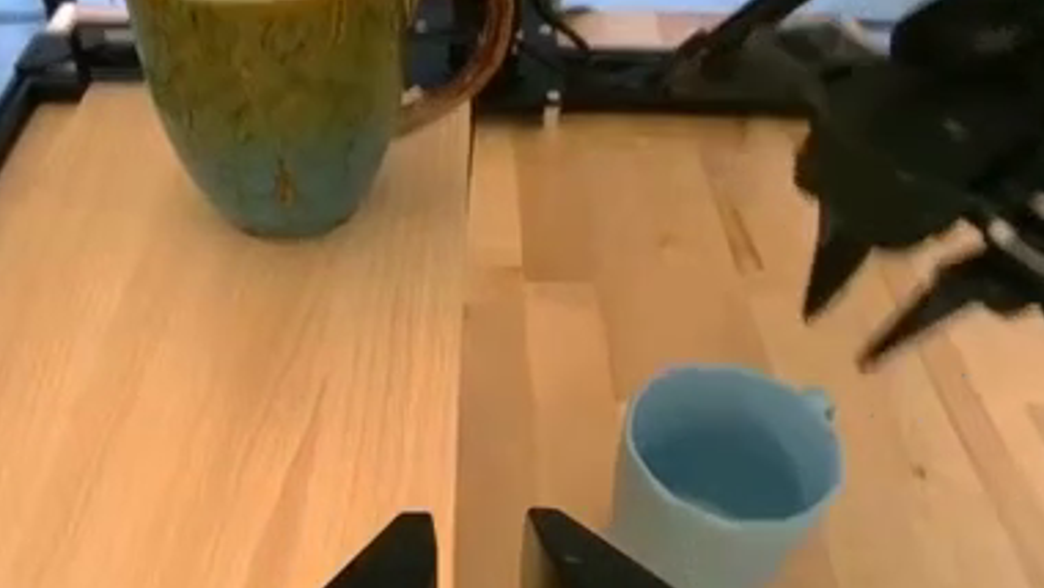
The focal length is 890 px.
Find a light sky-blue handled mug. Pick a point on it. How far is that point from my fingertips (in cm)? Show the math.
Where the fingertips would meet: pixel (480, 549), depth ≈ 11.0 cm
Light sky-blue handled mug: pixel (729, 462), depth ≈ 41.9 cm
Ahead = object depth - fingertip depth = 41.9 - 11.0 = 30.9 cm
Right of the fingertips ≈ 14.6 cm
Down from the fingertips ≈ 1.4 cm
Distance = √(ahead² + right² + down²) = √(30.9² + 14.6² + 1.4²) = 34.2 cm
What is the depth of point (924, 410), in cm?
50.4
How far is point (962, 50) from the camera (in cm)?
28.8
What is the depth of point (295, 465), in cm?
29.7
